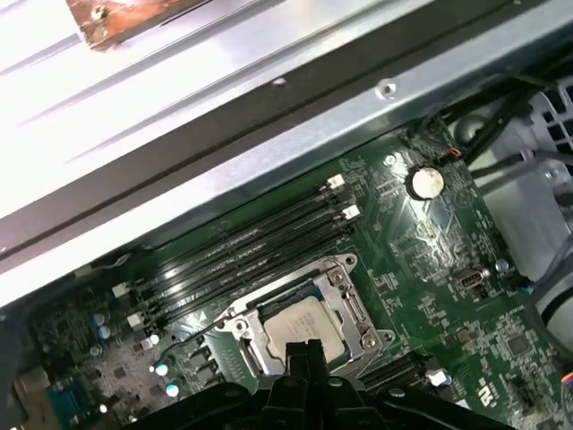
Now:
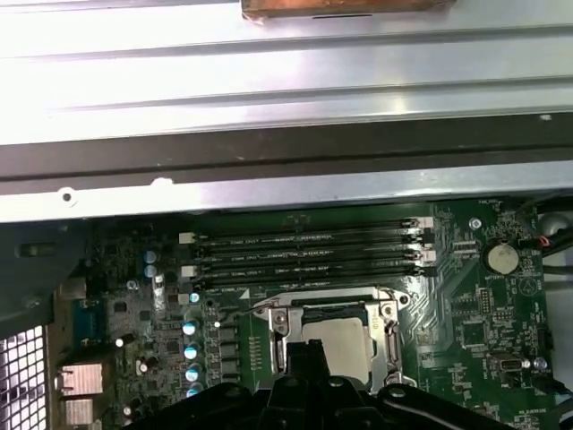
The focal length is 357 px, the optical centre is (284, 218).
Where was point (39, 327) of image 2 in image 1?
[14, 428]
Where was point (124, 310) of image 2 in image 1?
[99, 376]
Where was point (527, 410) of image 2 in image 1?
[507, 313]
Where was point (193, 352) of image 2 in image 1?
[175, 388]
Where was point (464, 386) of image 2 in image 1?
[439, 316]
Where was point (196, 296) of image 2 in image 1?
[156, 337]
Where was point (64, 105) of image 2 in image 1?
out of view
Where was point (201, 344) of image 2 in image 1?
[182, 377]
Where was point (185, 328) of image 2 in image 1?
[158, 370]
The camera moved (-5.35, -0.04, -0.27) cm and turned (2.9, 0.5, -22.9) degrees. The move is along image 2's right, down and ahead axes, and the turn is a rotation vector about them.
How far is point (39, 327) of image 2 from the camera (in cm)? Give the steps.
Same point in image 1: (14, 428)
Lens distortion: small
With the camera's turn undone = (14, 428) rotated by (-2.9, -0.5, 22.9) degrees = (-63, 326)
Parallax in x = -63 − 39 = -102 px
Pixels from centre = -63 − 284 = -347 px
Depth = (focal length × move right − pixels from centre × move ahead) / parallax = (357 × (-5.35) − (-347) × (-0.27)) / (-102) = (-1909.95 − 93.69) / (-102) = -2003.64 / (-102) = 19.6 cm
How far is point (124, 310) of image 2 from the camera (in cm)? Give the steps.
Same point in image 1: (99, 376)
Lens distortion: small
With the camera's turn undone = (99, 376) rotated by (-2.9, -0.5, 22.9) degrees = (40, 310)
Parallax in x = 40 − 124 = -84 px
Pixels from centre = 40 − 284 = -244 px
Depth = (focal length × move right − pixels from centre × move ahead) / parallax = (357 × (-5.35) − (-244) × (-0.27)) / (-84) = (-1909.95 − 65.88) / (-84) = -1975.83 / (-84) = 23.5 cm
